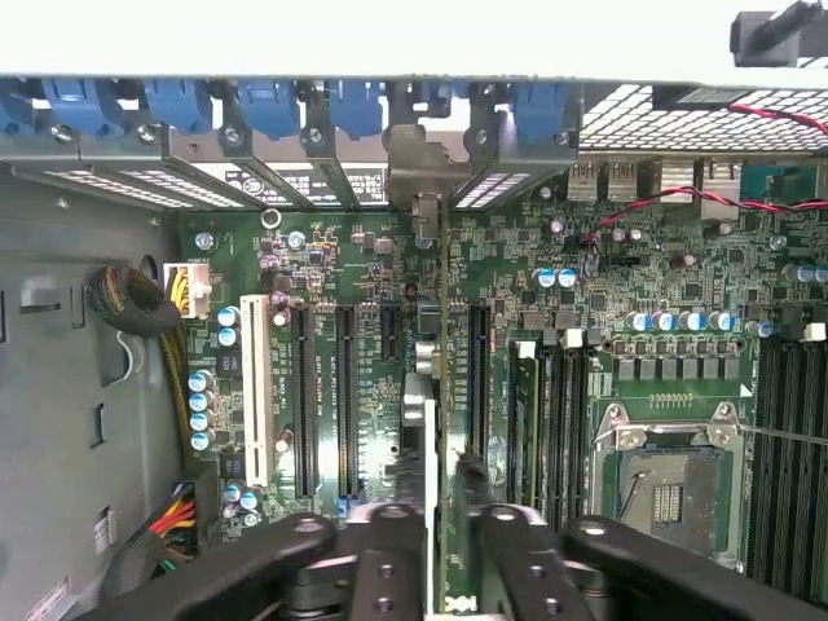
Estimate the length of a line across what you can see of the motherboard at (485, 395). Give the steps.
True size ≈ 29.6 cm
Edges: (191, 406), (813, 383)
Size in the image = √((813 − 191)² + (406 − 383)²) = 622 px
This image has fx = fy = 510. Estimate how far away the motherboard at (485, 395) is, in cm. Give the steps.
Depth = focal length × true size / size in the image = 510 × 29.6 / 622 = 24.3 cm
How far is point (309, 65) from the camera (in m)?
0.083
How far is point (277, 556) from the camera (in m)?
0.089
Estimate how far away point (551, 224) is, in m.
0.225
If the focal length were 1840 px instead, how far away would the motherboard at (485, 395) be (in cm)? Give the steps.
Depth = focal length × true size / size in the image = 1840 × 29.6 / 622 = 87.6 cm
